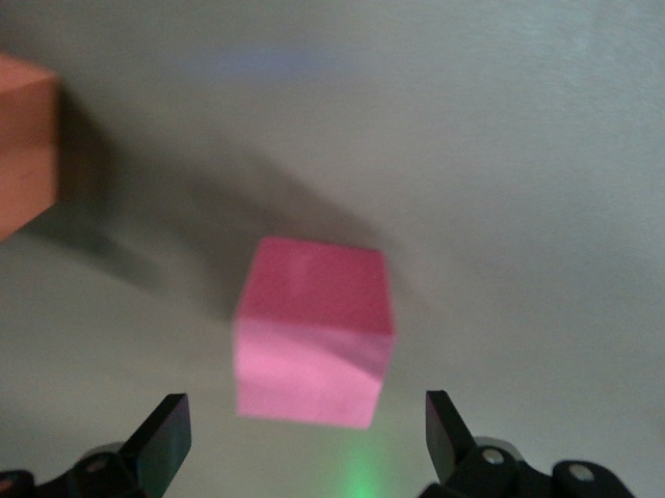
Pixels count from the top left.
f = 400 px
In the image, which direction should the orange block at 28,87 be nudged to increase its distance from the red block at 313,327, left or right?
left

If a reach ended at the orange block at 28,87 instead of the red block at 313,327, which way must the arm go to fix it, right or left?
right

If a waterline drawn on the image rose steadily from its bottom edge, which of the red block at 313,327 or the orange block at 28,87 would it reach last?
the orange block

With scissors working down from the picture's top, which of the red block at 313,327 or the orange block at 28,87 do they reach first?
the orange block

